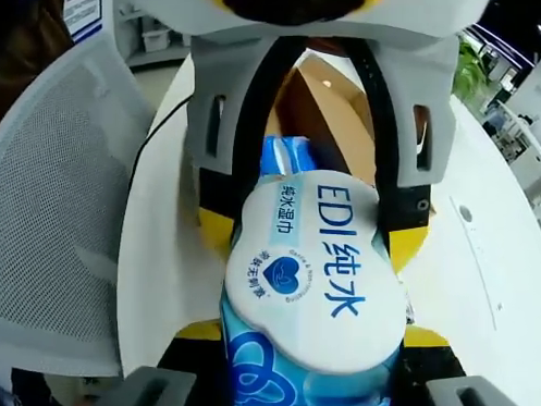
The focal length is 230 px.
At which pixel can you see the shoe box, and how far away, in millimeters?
(328,115), 286 millimeters

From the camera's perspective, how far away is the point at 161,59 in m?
1.813

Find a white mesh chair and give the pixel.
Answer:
[52, 219]

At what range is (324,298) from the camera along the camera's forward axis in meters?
0.075

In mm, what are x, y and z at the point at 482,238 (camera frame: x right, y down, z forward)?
(432, 69, 319)

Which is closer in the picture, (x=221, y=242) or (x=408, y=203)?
(x=408, y=203)

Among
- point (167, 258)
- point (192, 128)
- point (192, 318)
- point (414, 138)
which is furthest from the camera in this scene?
point (167, 258)

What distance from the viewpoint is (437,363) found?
0.164 feet

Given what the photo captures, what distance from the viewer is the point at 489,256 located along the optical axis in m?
0.297

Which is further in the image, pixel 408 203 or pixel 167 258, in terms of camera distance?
pixel 167 258

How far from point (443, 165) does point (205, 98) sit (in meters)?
0.102

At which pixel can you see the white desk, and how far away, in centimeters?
(476,263), 28.5 centimeters

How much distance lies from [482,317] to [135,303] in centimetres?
51.8

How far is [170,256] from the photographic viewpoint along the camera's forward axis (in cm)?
24.5

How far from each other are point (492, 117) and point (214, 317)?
4.168 metres

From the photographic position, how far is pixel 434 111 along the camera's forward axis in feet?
0.202

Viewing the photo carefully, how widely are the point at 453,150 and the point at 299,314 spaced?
0.650 metres

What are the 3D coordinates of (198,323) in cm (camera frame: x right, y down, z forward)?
(-3.5, 5.4, 9.2)

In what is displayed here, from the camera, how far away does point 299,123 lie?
344 mm

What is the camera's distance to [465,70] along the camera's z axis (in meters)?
0.373
